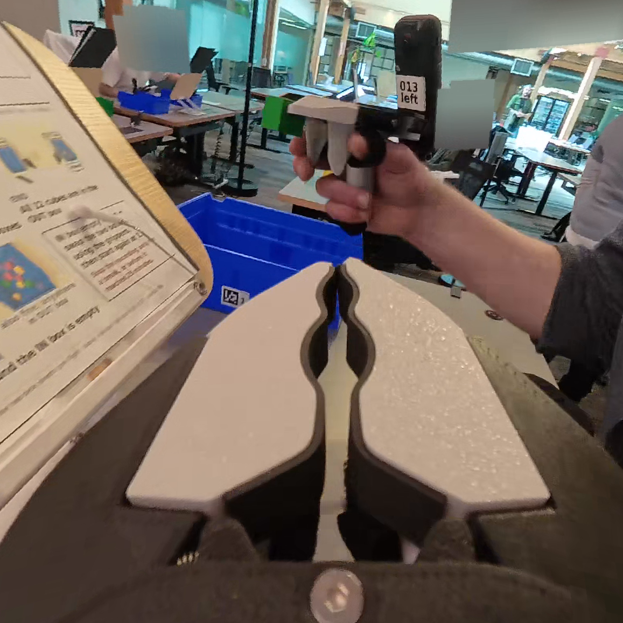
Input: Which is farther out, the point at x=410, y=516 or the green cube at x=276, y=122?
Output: The green cube at x=276, y=122
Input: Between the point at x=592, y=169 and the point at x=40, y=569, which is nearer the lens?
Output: The point at x=40, y=569
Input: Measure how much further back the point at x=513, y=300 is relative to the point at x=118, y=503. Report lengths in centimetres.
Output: 38.0 cm
